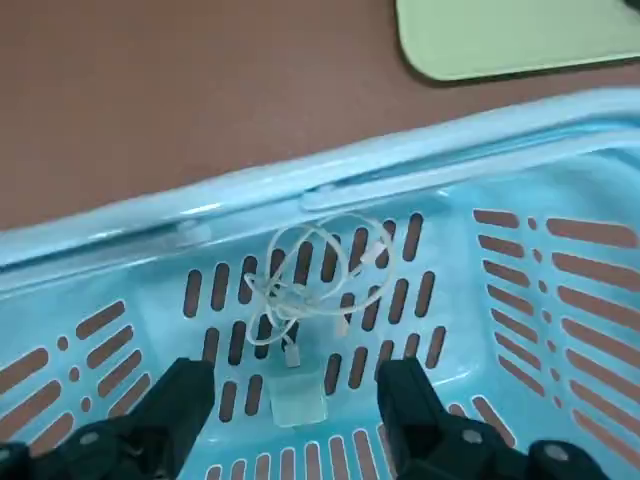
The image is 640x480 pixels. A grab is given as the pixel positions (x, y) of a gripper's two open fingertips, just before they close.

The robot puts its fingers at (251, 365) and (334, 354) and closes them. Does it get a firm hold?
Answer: Yes

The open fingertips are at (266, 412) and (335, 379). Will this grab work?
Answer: Yes

